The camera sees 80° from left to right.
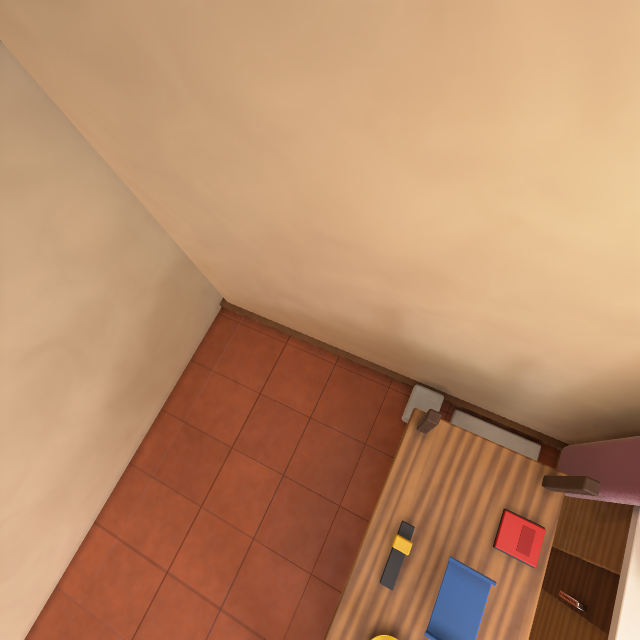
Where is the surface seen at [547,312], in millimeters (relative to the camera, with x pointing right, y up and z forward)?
(647, 21, 1072)

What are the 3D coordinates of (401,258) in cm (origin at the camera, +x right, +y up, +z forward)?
(25.2, 19.0, 116.3)

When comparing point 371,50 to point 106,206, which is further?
point 106,206

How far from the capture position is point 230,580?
2.132 metres

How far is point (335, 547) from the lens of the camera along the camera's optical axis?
83.59 inches

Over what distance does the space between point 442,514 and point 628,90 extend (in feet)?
4.464

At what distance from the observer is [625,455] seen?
4.135 ft

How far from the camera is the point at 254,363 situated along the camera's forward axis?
2.596 m

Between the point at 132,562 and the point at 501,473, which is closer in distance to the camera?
the point at 501,473

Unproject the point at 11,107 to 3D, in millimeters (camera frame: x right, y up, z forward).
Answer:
(-984, 678, 1202)

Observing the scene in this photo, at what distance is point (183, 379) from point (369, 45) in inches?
94.96

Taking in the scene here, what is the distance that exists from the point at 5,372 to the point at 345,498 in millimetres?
1779

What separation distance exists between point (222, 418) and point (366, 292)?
4.887 feet

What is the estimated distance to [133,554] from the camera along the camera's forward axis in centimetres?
224.9

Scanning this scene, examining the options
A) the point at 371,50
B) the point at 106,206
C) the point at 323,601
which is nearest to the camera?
the point at 371,50

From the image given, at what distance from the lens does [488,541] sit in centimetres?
134.8

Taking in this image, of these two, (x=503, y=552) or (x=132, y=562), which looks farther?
(x=132, y=562)

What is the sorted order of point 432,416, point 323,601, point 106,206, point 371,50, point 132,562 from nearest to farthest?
point 371,50
point 432,416
point 106,206
point 323,601
point 132,562

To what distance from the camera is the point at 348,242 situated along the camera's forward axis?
1.220 metres

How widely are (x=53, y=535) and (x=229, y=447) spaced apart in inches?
40.04

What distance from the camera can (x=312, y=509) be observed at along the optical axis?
221.1cm

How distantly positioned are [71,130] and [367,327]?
1.452m

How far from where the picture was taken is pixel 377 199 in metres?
0.963
